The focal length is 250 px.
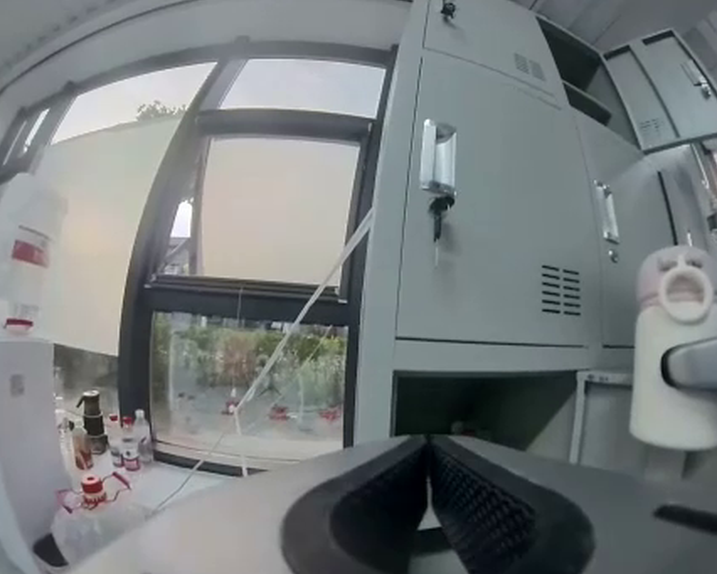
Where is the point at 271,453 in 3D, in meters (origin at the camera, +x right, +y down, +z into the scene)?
(-0.370, 0.637, 0.898)

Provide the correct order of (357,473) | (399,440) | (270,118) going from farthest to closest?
(270,118) → (399,440) → (357,473)

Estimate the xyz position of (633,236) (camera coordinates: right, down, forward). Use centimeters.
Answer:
(44.2, -9.9, 26.5)

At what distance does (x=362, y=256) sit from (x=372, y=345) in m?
0.742

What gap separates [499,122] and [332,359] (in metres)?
0.891

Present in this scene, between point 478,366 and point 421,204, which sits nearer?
point 478,366

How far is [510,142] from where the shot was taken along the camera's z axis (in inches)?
11.21

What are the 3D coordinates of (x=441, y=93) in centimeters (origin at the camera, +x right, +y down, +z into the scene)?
(9.9, -27.2, 29.7)

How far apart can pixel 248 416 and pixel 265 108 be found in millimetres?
1342

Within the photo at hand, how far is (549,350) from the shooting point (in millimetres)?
230

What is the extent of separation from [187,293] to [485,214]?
105.2cm

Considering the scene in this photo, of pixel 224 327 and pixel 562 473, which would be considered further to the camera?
pixel 224 327

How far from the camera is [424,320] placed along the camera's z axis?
23.7 centimetres

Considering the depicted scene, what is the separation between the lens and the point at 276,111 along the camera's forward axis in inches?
43.68

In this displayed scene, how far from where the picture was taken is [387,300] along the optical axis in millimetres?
240

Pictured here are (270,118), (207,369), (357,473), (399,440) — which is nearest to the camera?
(357,473)

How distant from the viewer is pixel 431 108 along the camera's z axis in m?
0.289

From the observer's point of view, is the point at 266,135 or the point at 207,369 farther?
the point at 266,135

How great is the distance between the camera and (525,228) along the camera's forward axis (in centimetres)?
25.9

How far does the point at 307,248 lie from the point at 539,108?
0.894 metres

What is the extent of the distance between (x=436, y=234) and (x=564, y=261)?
17.7 centimetres

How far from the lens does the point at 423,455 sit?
0.297 feet

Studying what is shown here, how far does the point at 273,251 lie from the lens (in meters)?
1.044
